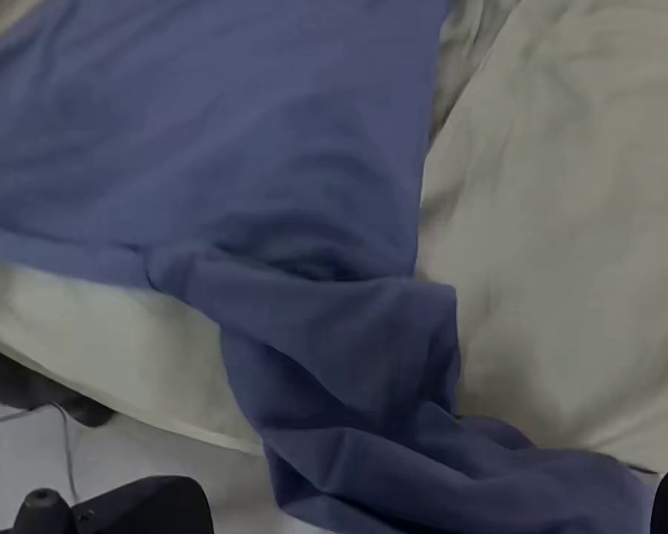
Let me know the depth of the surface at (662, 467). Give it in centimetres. Its depth is about 12.1 cm.
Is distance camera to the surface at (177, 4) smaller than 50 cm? yes
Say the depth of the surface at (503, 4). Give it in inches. Depth: 10.0 in.
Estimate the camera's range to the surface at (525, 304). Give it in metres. Somewhere near 0.162 m.
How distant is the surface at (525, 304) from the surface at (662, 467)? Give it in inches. roughly 3.7 in
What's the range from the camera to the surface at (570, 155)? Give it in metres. That's 0.189 m.
